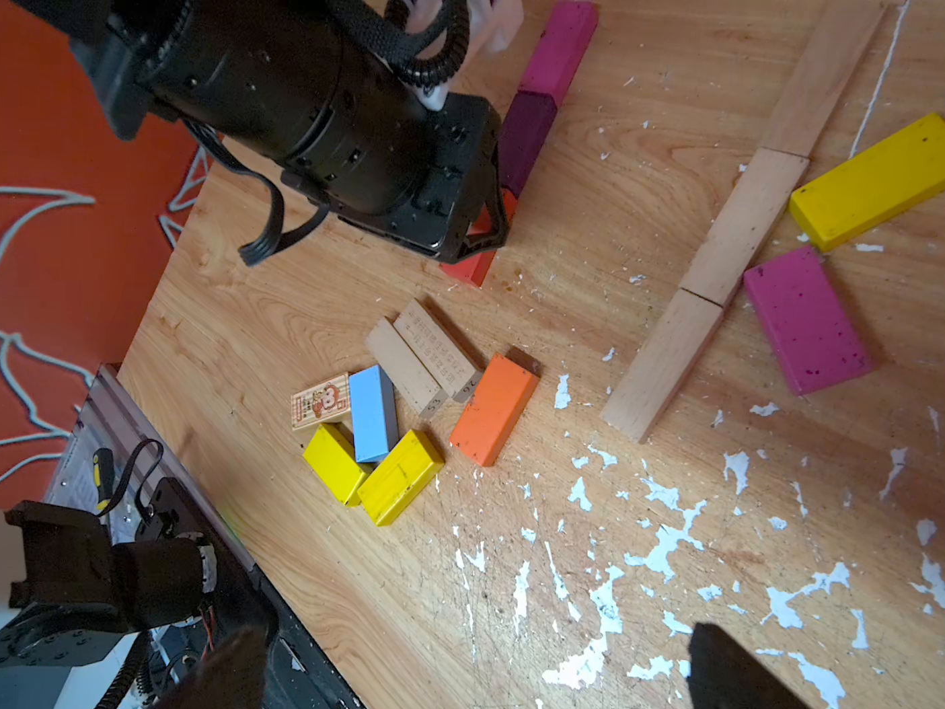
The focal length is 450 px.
**Consider two claims. First: the magenta block @ <565, 54> is farther from the lens than the yellow block @ <919, 161>. Second: the yellow block @ <919, 161> is farther from the lens than the magenta block @ <565, 54>. Which one is correct, the first claim or the second claim?**
The first claim

**To slide the magenta block @ <565, 54> away from the purple block @ <816, 343>, which way do I push it, left or right, from the camera's view?**
Left

**To keep a tool well away from the yellow block @ <919, 161>, on which side of the plain wood block @ <660, 368> should it wait, right or left in the image?**
Left

**If a wiper moved rightward across the whole photo, which would it pass later, the yellow block @ <919, 161> or the magenta block @ <565, 54>?**
The yellow block

**Which way would a fan aimed from the plain wood block @ <660, 368> at the purple block @ <816, 343> push the air, right or left as seen by the camera?**
Right

